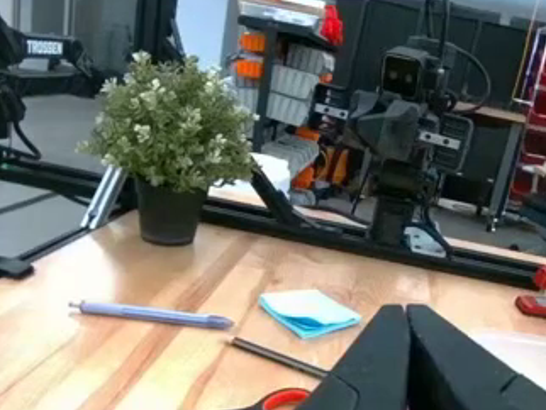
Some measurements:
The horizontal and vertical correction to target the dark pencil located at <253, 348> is 9.2cm left and 20.1cm down.
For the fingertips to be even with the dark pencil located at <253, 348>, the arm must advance 30.7cm.
